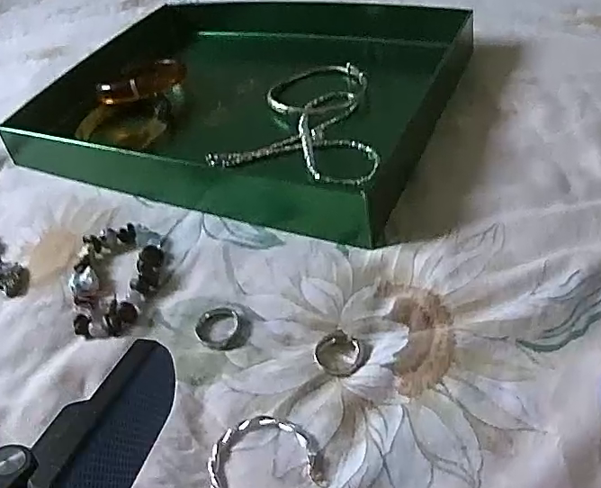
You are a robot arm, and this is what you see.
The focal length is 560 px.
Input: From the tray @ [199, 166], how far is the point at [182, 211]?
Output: ~38 mm
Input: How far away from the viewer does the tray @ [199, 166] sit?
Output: ~281 mm
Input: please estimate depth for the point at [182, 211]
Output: ~309 mm
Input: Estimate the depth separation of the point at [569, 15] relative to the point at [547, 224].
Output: ~158 mm
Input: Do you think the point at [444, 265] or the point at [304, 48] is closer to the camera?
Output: the point at [444, 265]
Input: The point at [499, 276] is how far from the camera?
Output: ~224 mm
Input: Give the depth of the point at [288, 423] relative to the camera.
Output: ~200 mm
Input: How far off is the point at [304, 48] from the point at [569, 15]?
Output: ~226 mm
